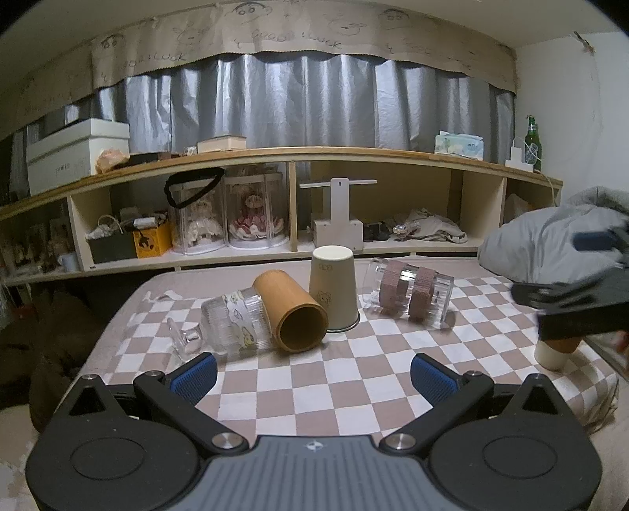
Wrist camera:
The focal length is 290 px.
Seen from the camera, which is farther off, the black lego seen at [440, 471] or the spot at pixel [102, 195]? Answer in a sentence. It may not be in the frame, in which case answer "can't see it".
can't see it
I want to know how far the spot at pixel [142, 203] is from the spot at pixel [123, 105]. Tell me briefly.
Estimated: 415 millimeters.
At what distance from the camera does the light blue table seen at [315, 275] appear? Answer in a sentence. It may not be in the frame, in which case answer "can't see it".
can't see it
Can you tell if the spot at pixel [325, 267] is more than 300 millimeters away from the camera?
yes
